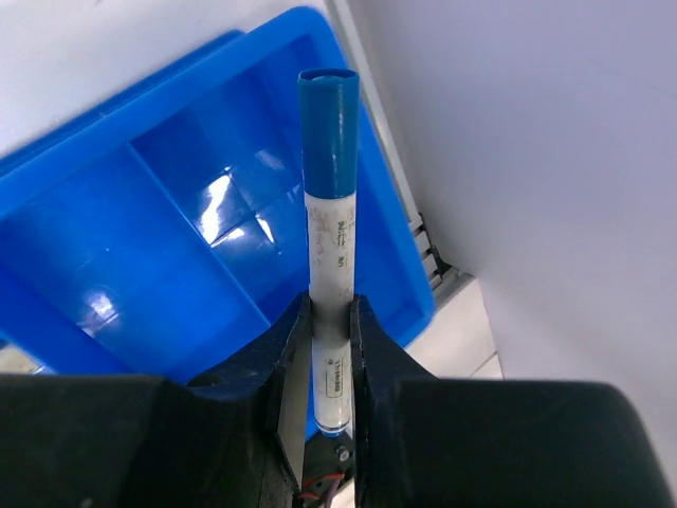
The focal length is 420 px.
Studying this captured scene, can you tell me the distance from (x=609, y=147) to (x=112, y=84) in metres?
0.258

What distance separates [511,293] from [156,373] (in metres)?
0.304

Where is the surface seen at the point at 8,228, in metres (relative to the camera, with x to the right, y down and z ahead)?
(-0.162, -0.011, 0.196)

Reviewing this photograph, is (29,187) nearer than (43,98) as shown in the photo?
Yes

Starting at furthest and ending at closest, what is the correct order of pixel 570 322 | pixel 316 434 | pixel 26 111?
pixel 316 434
pixel 570 322
pixel 26 111

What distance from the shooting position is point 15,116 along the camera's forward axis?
187mm

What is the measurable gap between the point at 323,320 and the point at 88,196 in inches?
6.00

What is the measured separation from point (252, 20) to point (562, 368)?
0.396 m

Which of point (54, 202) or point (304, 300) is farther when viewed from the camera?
point (54, 202)

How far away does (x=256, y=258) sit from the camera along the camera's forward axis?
27.6 centimetres

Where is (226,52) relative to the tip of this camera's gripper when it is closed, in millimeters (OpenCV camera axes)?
(-38, -92, 2)

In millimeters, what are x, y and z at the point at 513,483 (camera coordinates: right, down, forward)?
(12, 17, 29)

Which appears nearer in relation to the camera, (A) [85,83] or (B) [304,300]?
(B) [304,300]

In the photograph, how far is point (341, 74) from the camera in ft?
0.348

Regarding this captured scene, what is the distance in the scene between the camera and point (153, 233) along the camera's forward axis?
0.768 ft

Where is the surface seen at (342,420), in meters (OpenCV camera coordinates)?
(-0.002, 0.068, 0.165)

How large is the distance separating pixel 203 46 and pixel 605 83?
20.4cm

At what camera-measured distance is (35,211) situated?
20.0cm

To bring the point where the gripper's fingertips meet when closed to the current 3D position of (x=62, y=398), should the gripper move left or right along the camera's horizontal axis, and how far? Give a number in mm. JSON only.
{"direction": "left", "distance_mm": 17}

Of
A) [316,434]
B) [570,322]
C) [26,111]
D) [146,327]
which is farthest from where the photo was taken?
[316,434]

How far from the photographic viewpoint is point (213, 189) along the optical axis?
0.244 m

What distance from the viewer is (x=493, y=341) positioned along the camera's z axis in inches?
18.89

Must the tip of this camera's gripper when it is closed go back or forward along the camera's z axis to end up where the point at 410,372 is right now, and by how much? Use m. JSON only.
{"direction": "back", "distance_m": 0.068}

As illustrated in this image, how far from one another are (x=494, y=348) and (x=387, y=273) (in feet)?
0.929

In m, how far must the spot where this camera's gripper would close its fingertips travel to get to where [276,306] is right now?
0.157

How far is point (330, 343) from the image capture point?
14.4cm

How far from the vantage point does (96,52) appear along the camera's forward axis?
19.4cm
